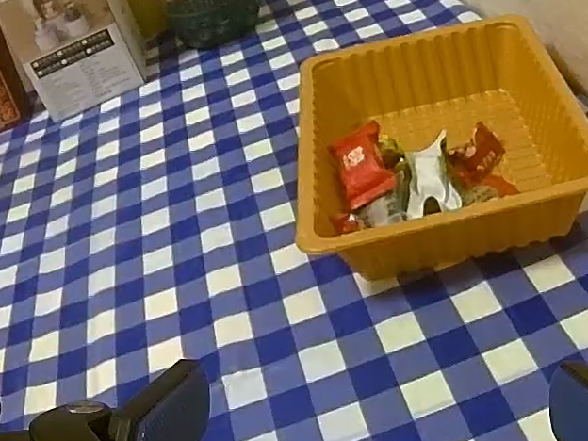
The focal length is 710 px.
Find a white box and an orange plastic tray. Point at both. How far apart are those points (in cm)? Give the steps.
White box: pixel (64, 13), depth ~ 76.6 cm
Orange plastic tray: pixel (457, 77), depth ~ 66.3 cm
Difference across the image ~ 46.3 cm
Depth difference = 76.6 - 66.3 = 10.3 cm
Straight-line distance = sqrt(difference across the image**2 + depth difference**2) = sqrt(46.3**2 + 10.3**2) = 47.4 cm
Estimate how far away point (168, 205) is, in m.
0.641
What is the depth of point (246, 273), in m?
0.545
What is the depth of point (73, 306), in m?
0.560
